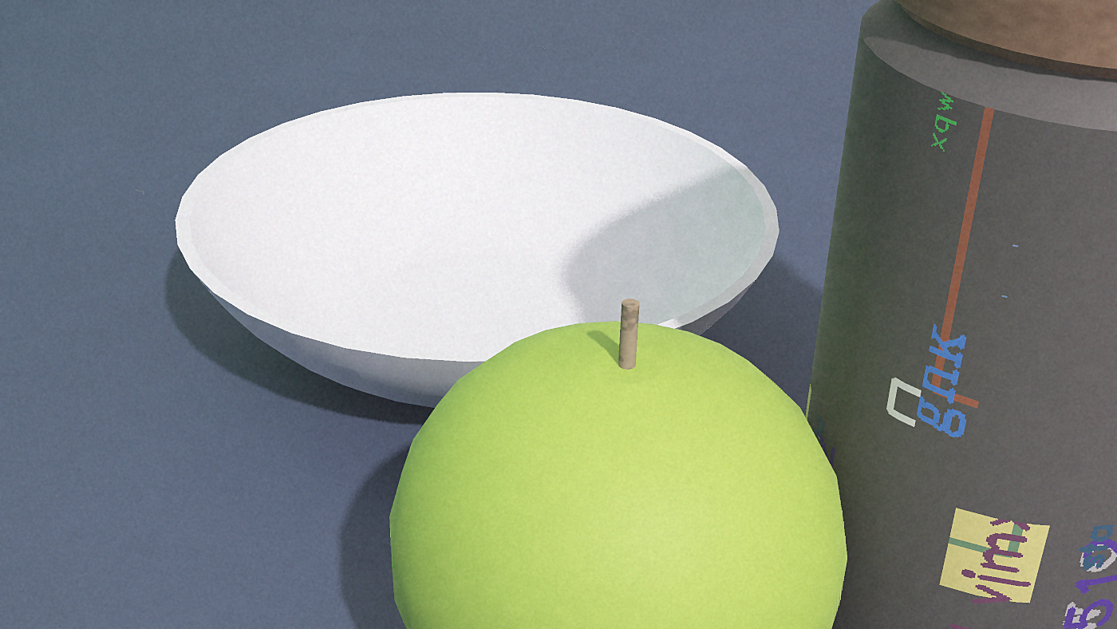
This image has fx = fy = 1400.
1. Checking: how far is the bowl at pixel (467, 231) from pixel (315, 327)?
~5.9 cm
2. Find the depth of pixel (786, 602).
~18.9 cm
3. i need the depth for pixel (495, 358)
~21.1 cm
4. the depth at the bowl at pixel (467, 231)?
~36.1 cm
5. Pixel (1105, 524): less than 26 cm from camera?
Yes
